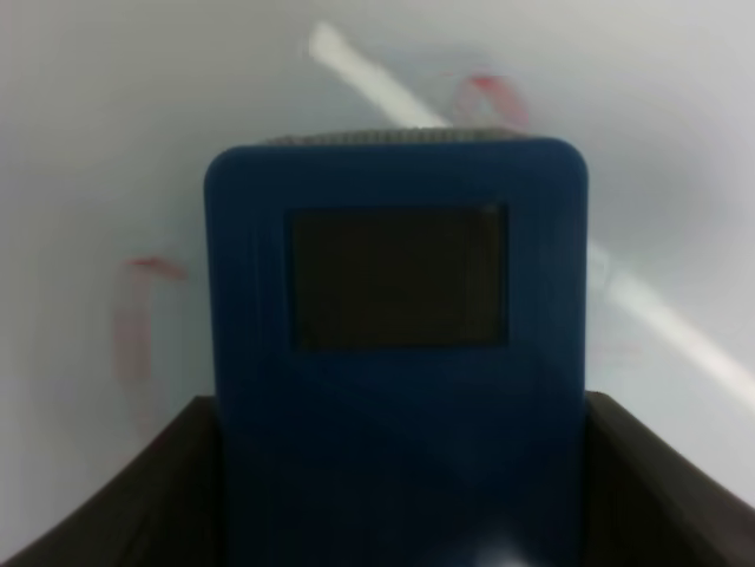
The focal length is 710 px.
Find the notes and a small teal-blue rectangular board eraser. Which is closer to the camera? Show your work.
Notes: at (491, 102), depth ≈ 13.0 cm
Small teal-blue rectangular board eraser: at (396, 343), depth ≈ 9.8 cm
Compare the depths: 9.8 < 13.0
Answer: small teal-blue rectangular board eraser
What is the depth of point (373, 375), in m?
0.10
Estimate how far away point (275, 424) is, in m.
0.10
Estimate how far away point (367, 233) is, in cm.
9.6
